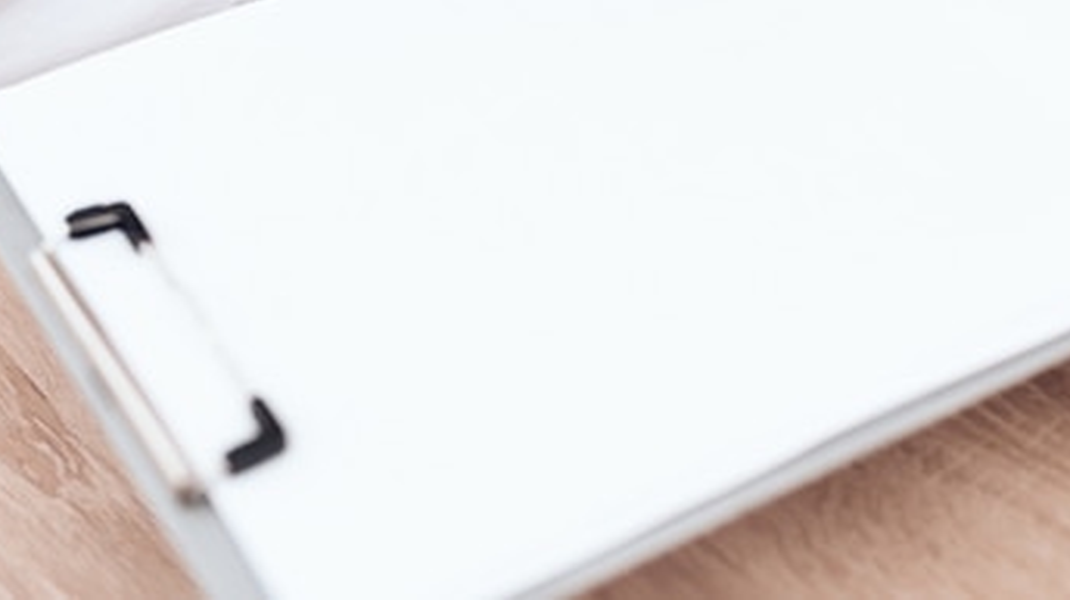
est. distance the black clipboard clip at (122,371) to pixel (788,104): 6 in
pixel (262,240)–pixel (897,371) distance: 6 in
pixel (262,240) distance from lens: 26 in
camera range to the black clipboard clip at (122,371): 24 in
pixel (340,150) observed depth: 27 in
pixel (788,104) z-depth: 27 in
